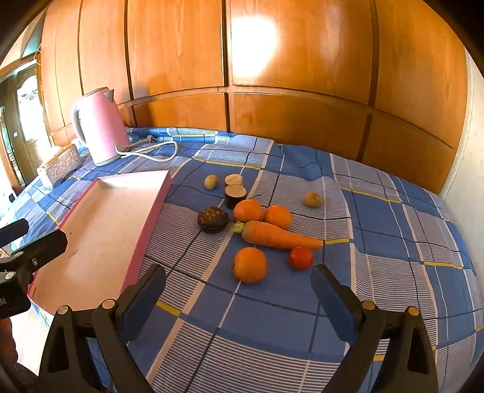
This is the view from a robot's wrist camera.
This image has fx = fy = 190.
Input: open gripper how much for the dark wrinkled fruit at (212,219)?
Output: Probably around 42 millimeters.
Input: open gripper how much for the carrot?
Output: Probably around 26 millimeters.
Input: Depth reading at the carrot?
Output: The depth is 230 millimeters.
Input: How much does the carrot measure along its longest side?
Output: It's 120 millimeters long.
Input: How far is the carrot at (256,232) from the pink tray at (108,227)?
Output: Approximately 242 millimeters.
